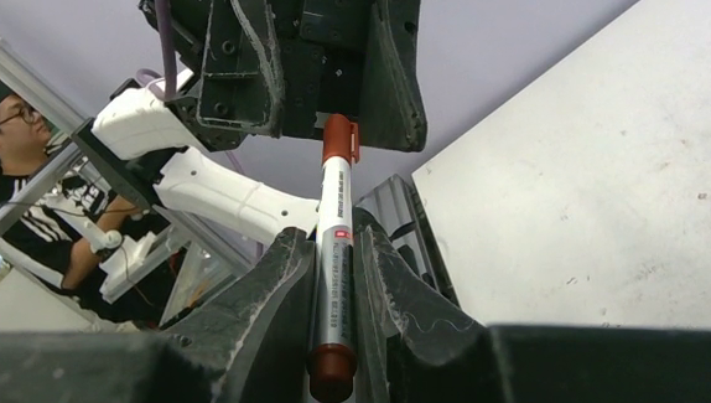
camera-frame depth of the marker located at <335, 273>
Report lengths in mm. 127 mm.
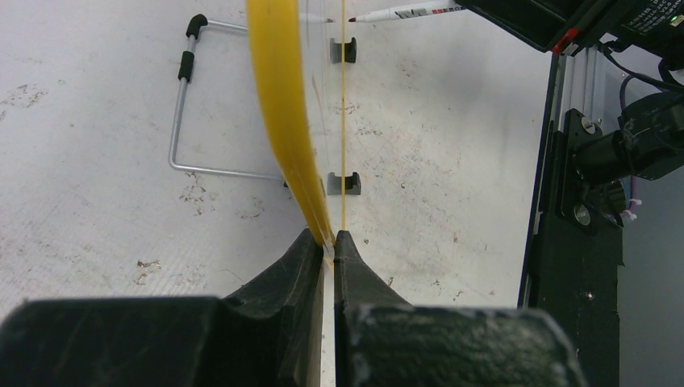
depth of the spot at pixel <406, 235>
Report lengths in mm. 355 mm.
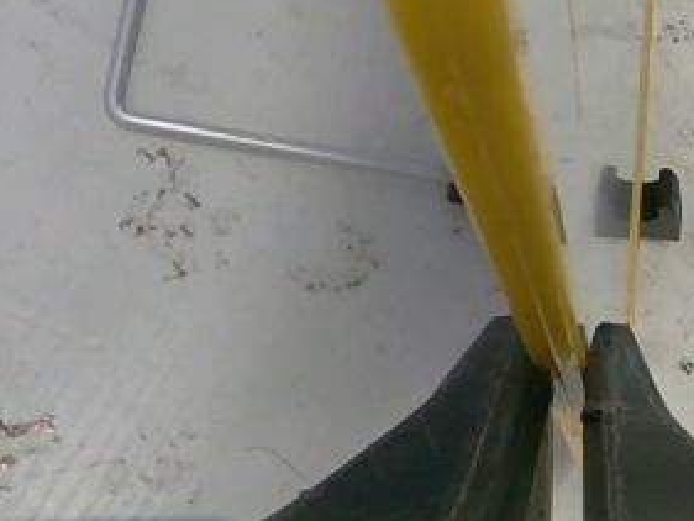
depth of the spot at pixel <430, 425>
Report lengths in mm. 103 mm.
